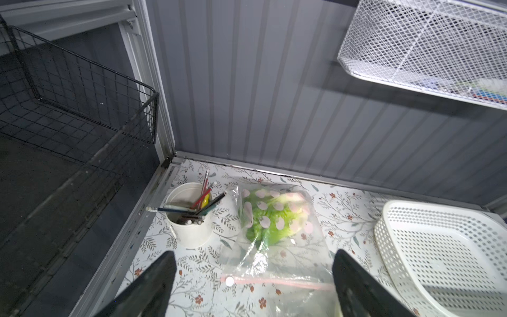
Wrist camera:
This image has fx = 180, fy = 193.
Vertical direction from the tool axis to the pink zip at <274, 281> in wrist view: Down
the pink zip at <274, 281> left-right offset from the jaws: Right 5 centimetres
the white pencil cup at <189, 228> lateral displacement from the jaws: Left 12 centimetres
